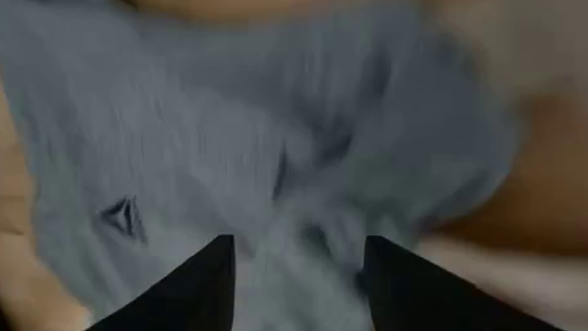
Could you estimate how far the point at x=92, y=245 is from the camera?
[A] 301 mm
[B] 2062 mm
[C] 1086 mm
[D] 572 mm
A
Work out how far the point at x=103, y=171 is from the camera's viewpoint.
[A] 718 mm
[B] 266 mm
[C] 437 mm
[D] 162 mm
B
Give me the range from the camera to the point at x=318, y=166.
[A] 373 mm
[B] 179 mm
B
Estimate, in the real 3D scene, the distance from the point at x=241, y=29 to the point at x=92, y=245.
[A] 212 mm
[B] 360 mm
A
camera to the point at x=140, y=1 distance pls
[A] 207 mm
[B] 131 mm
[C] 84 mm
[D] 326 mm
A
